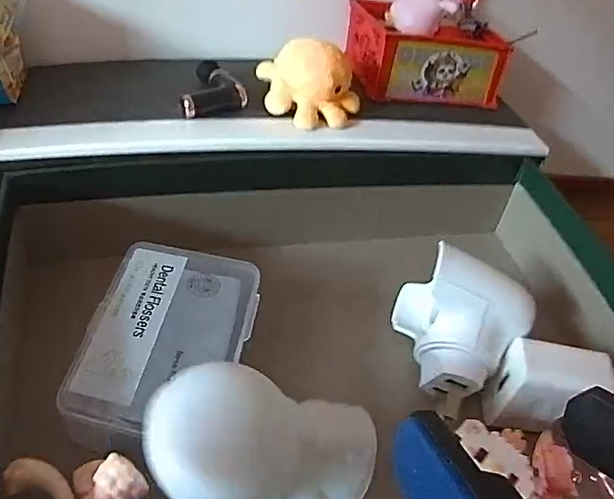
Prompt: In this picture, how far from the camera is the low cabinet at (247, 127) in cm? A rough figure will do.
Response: 100

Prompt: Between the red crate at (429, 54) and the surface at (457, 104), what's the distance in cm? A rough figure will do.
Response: 15

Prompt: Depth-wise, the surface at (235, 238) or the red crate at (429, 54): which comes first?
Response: surface at (235, 238)

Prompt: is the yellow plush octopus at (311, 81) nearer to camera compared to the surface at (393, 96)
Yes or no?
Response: Yes.

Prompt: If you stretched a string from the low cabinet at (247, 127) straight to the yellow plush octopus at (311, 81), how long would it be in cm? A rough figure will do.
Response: 15

